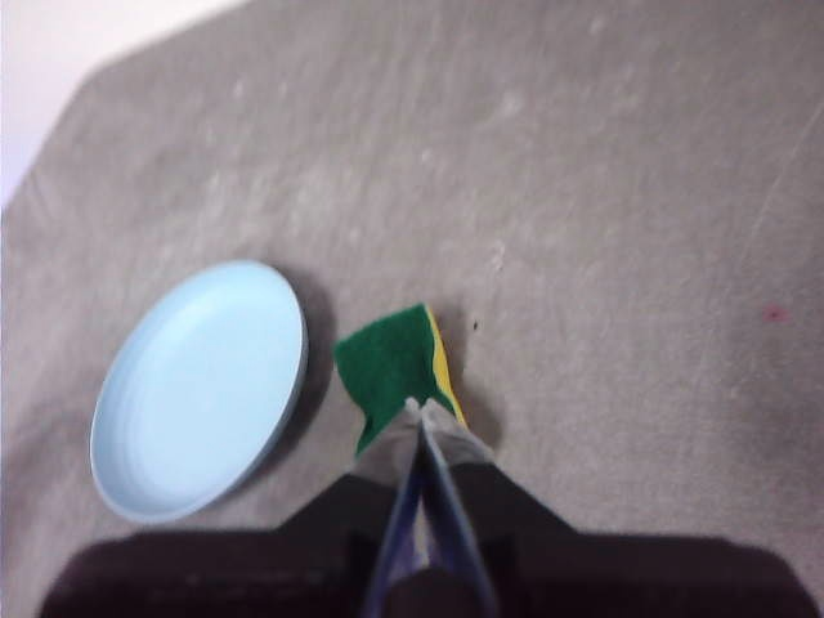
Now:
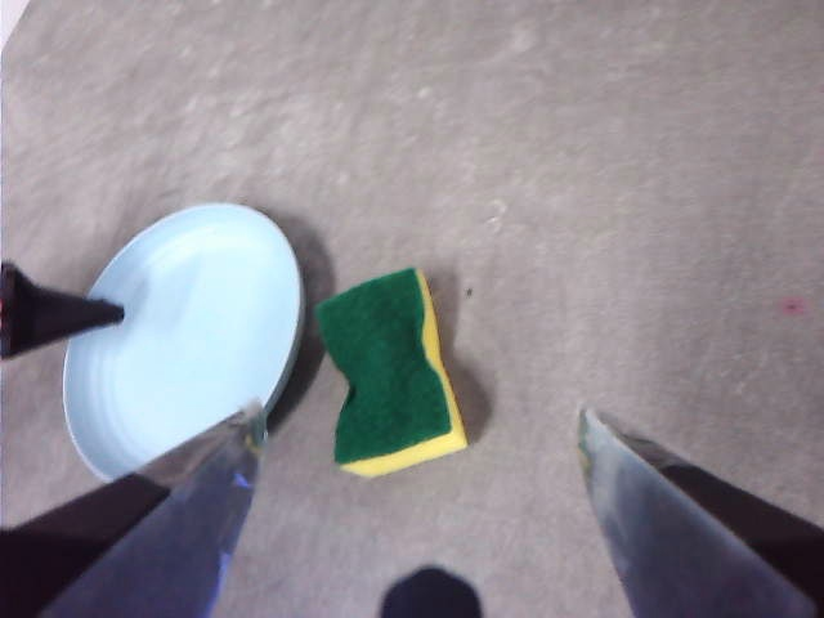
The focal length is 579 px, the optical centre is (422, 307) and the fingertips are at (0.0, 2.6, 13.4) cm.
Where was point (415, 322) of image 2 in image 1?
[425, 353]
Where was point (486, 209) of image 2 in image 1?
[487, 250]
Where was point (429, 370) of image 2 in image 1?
[440, 395]
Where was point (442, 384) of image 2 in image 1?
[453, 409]
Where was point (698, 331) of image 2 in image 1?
[690, 343]
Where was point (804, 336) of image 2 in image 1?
[788, 340]
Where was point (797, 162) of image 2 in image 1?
[767, 187]
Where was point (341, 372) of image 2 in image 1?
[358, 405]
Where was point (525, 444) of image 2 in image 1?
[536, 462]
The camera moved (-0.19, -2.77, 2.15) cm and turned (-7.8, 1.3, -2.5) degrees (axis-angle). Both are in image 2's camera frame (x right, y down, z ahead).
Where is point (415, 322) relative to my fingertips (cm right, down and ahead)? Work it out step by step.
In image 1: (425, 353)
Lens distortion: small
With the camera's turn undone = (425, 353) rotated by (7.8, -1.3, 2.5) degrees = (412, 274)
Parallax in y = 274 - 322 = -48 px
Pixels from centre = 274 - 307 = -33 px
Depth = (focal length * move down - pixels from centre * move ahead) / parallax = (579 * (-2.77) - (-33) * 2.15) / (-48) = (-1603.83 - (-70.95)) / (-48) = -1532.88 / (-48) = 31.9 cm
Right of the camera = (x - centre x) * depth / focal length = (415 - 422) * 31.9 / 579 = -0.4 cm
Down from the camera = (y - centre y) * depth / focal length = (322 - 307) * 31.9 / 579 = 0.8 cm
Offset = (right, down, depth) - fingertips = (-0.4, 0.8, 31.9) - (0.0, 2.6, 13.4) = (-0.4, -1.8, 18.5) cm
Between the fingers? no
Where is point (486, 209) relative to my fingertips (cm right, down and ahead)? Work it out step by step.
In image 1: (487, 250)
Lens distortion: small
With the camera's turn undone = (487, 250) rotated by (7.8, -1.3, 2.5) degrees = (479, 172)
Parallax in y = 172 - 209 = -37 px
Pixels from centre = 172 - 307 = -135 px
Depth = (focal length * move down - pixels from centre * move ahead) / parallax = (579 * (-2.77) - (-135) * 2.15) / (-37) = (-1603.83 - (-290.25)) / (-37) = -1313.58 / (-37) = 35.5 cm
Right of the camera = (x - centre x) * depth / focal length = (486 - 422) * 35.5 / 579 = 3.9 cm
Down from the camera = (y - centre y) * depth / focal length = (209 - 307) * 35.5 / 579 = -6.0 cm
Offset = (right, down, depth) - fingertips = (3.9, -6.0, 35.5) - (0.0, 2.6, 13.4) = (3.9, -8.6, 22.1) cm
Between the fingers? no
